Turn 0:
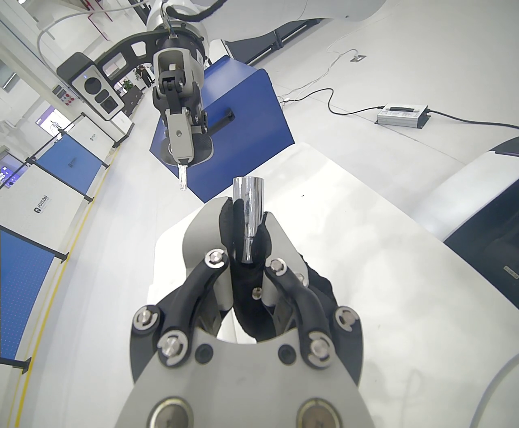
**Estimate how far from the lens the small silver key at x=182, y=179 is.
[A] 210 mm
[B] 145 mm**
[A] 210 mm

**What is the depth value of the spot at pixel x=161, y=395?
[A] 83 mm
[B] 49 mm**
[B] 49 mm

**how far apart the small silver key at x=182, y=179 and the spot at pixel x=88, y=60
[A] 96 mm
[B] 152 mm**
[B] 152 mm

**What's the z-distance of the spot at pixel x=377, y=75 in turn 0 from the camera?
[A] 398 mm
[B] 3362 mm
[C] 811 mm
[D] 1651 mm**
[D] 1651 mm

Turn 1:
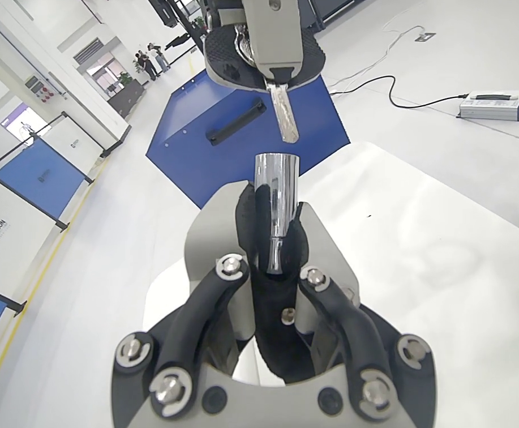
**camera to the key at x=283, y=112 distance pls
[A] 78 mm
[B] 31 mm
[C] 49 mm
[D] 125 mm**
[D] 125 mm

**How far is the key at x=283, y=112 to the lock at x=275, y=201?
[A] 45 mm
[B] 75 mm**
[A] 45 mm

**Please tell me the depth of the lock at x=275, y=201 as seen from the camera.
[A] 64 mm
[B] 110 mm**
[B] 110 mm

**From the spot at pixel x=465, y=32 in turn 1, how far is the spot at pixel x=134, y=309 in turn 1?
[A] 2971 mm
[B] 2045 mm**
[A] 2971 mm

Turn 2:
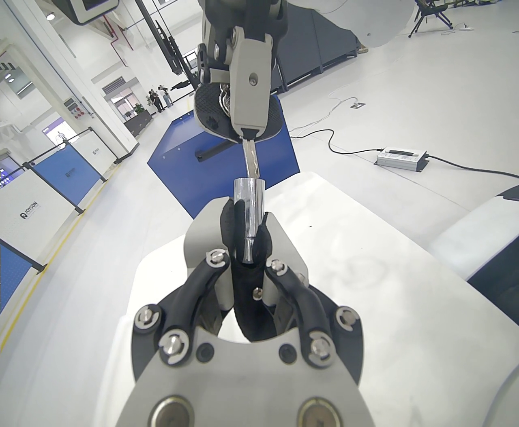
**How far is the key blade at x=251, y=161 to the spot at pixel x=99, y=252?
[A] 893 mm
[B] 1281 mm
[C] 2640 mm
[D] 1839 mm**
[C] 2640 mm

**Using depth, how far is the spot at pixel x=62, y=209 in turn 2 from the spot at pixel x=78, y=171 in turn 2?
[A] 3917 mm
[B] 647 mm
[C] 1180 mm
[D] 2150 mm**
[C] 1180 mm

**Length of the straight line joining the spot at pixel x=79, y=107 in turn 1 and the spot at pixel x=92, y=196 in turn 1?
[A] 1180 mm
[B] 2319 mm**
[B] 2319 mm

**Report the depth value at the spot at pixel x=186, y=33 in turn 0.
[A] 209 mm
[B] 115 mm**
[A] 209 mm

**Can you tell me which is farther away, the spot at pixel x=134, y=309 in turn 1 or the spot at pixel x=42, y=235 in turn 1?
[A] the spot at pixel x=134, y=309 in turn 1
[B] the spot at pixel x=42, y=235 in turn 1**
[B] the spot at pixel x=42, y=235 in turn 1

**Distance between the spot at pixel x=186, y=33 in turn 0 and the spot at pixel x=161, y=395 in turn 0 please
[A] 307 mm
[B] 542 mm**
[A] 307 mm

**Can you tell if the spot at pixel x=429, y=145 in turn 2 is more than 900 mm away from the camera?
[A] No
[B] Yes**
[B] Yes

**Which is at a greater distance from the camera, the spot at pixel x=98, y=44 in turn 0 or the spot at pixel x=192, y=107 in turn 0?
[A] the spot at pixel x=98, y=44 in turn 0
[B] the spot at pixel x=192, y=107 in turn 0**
[A] the spot at pixel x=98, y=44 in turn 0

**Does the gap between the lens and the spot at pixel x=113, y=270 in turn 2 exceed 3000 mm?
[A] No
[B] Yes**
[A] No

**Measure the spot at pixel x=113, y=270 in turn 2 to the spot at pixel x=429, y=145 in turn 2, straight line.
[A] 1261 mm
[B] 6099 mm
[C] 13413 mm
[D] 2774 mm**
[D] 2774 mm

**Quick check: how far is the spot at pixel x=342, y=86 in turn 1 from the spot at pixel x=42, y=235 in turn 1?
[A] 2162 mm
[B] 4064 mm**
[B] 4064 mm

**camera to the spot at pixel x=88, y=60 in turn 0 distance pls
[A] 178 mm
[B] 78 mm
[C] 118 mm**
[A] 178 mm

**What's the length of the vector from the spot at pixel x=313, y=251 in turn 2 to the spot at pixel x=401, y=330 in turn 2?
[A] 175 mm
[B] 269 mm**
[A] 175 mm

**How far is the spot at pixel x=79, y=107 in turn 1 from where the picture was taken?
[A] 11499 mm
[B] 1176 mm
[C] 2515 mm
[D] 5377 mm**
[D] 5377 mm

